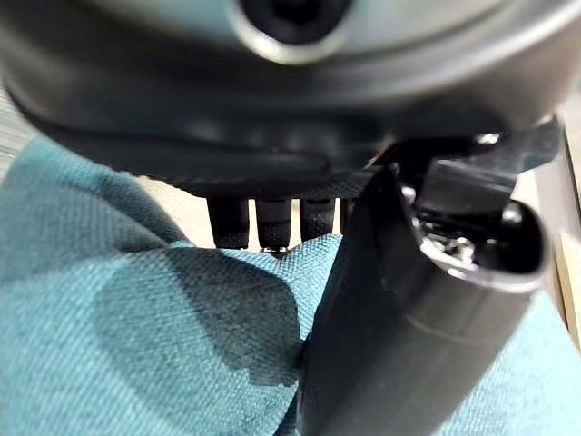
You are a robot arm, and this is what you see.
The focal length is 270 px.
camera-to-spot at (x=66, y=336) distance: 7.6 centimeters.
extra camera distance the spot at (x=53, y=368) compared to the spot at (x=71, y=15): 3.3 centimeters.
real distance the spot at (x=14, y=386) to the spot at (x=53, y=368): 1.0 centimeters.
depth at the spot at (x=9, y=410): 6.7 centimeters.
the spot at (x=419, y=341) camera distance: 6.1 centimeters.
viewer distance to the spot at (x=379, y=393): 7.2 centimeters.
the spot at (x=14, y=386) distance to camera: 7.0 centimeters.
